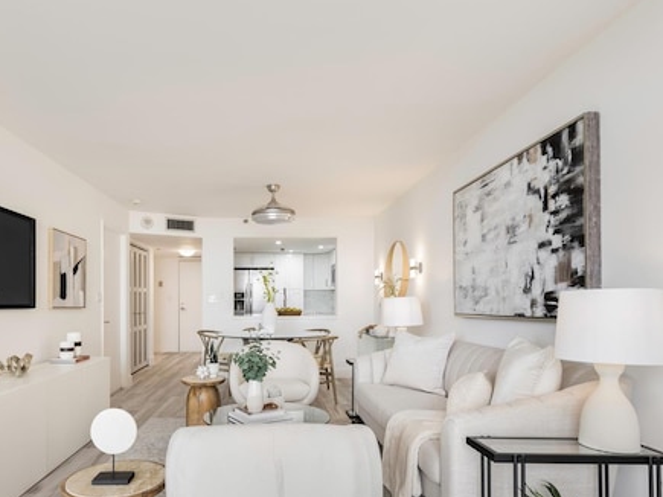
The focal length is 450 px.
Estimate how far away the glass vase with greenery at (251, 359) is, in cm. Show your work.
Opposite edges: (242, 378), (274, 354)
True span ≈ 26.7 cm
Apparent span = sqrt((274 - 242)^2 + (378 - 354)^2) = 40 px
Distance = focal length * true span / apparent span = 450 * 26.7 / 40 = 300.4 cm
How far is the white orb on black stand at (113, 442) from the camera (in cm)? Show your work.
Opposite edges: (113, 407), (113, 486)
True span ≈ 29.3 cm
Apparent span = 486 - 407 = 79 px
Distance = focal length * true span / apparent span = 450 * 29.3 / 79 = 166.9 cm
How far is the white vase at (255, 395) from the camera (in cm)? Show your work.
Opposite edges: (254, 380), (254, 413)
True span ≈ 22.5 cm
Apparent span = 413 - 380 = 33 px
Distance = focal length * true span / apparent span = 450 * 22.5 / 33 = 306.8 cm
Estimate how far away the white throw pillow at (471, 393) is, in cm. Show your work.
Opposite edges: (448, 393), (492, 393)
True span ≈ 24.8 cm
Apparent span = 492 - 448 = 44 px
Distance = focal length * true span / apparent span = 450 * 24.8 / 44 = 253.6 cm
